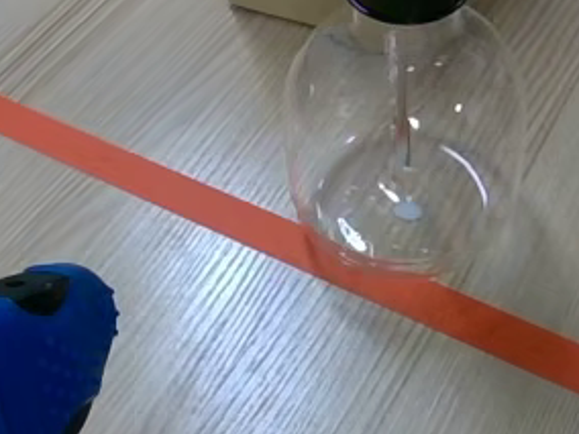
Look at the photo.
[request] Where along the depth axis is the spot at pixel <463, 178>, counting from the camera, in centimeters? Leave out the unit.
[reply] 29.0
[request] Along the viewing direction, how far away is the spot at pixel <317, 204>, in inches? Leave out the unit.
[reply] 12.3
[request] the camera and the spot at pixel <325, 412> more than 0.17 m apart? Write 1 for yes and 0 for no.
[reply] 1
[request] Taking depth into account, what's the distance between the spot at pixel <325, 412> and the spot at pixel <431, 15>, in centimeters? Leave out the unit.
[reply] 14.4
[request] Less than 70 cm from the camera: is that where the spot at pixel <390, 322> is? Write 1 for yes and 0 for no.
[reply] 1
